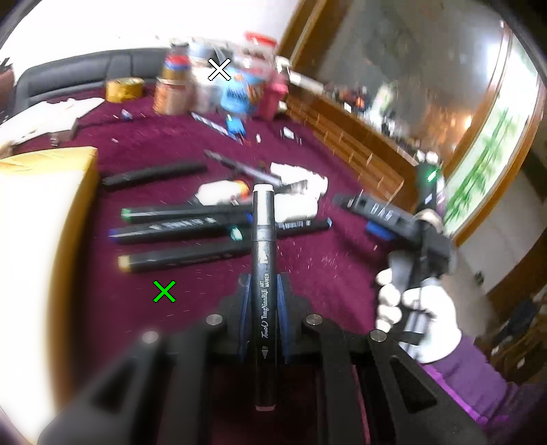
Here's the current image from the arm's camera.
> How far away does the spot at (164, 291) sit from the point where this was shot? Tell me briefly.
Relative to the camera, the spot at (164, 291) sits at a depth of 15.6 cm.
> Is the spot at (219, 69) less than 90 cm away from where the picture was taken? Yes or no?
Yes.
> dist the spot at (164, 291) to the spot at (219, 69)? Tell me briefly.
Straight-line distance, the spot at (164, 291) to the spot at (219, 69): 50.1 cm.
